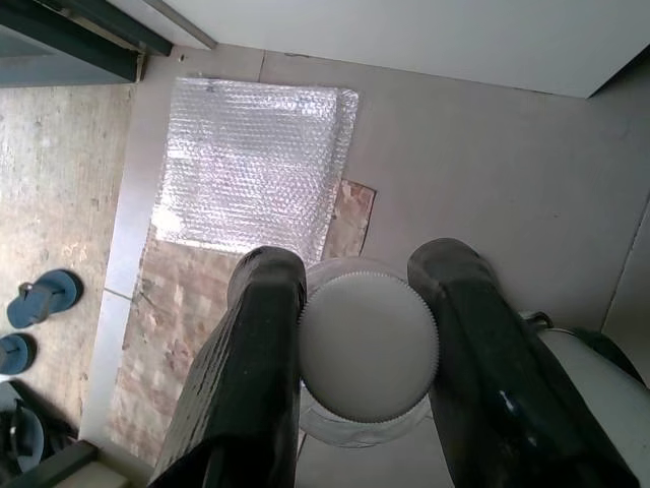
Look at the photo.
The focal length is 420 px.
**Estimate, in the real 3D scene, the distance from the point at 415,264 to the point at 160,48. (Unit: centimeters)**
75.1 centimeters.

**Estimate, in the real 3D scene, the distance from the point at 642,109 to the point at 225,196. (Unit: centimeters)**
60.5 centimeters.

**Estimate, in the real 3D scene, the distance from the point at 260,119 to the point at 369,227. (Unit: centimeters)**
24.6 centimeters.

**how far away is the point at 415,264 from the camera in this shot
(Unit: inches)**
3.6 inches.

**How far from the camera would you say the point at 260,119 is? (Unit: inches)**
25.8 inches.

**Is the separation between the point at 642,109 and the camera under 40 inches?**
Yes.

